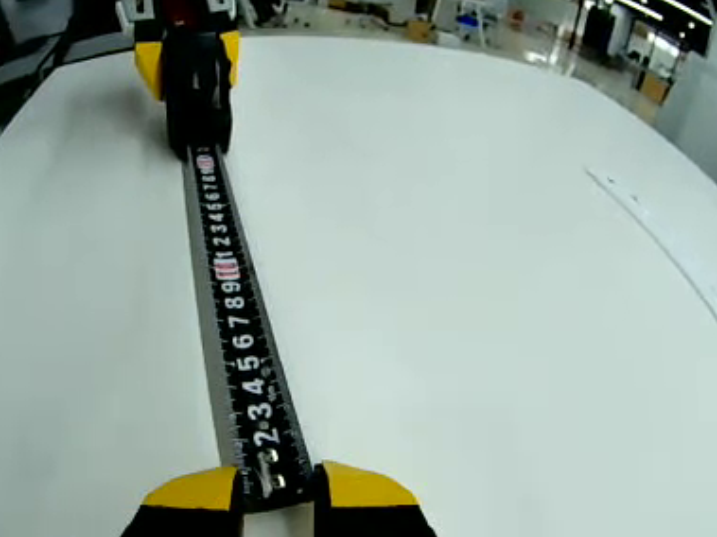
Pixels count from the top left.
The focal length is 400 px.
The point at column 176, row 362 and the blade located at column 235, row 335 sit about 2.7 cm from each other.
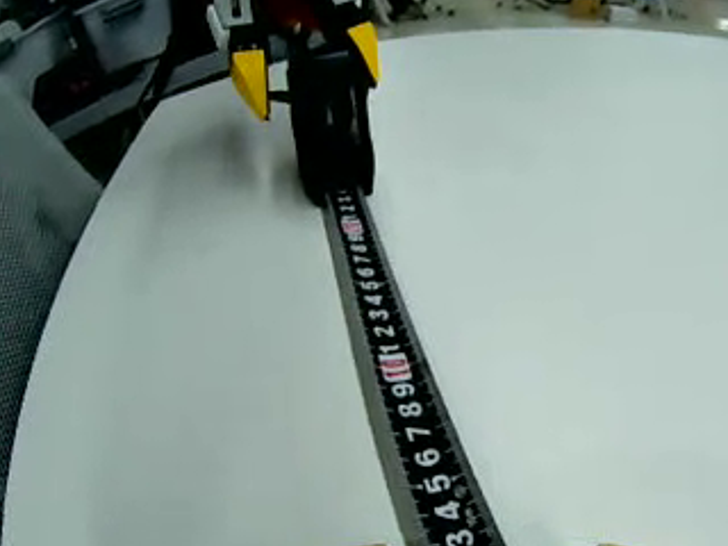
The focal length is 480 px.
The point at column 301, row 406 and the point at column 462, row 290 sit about 9.0 cm from each other.
